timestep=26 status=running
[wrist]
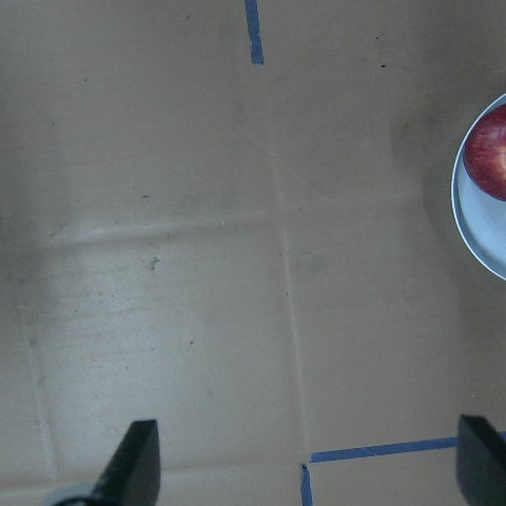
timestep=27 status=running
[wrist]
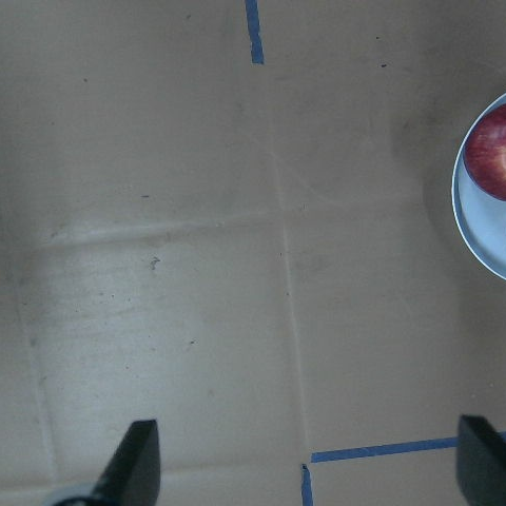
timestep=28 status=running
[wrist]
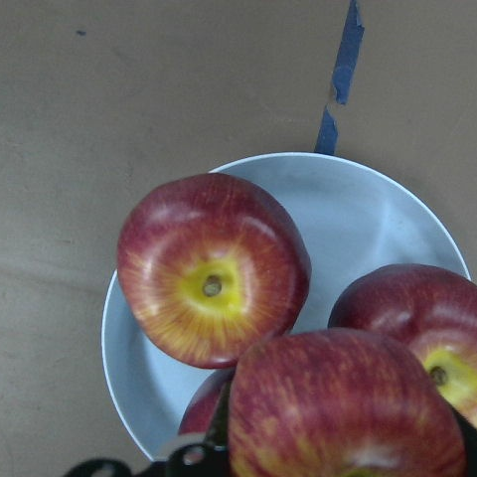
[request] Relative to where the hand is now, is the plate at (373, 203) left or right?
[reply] Going by the photo, right.
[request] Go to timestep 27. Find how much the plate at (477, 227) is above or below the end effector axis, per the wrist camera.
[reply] Should be 2.2 inches up.
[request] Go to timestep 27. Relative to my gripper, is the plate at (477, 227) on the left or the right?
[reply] The answer is right.
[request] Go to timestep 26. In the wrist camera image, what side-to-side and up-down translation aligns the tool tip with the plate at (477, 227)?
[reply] 6.9 inches right and 2.2 inches up in the tool frame.
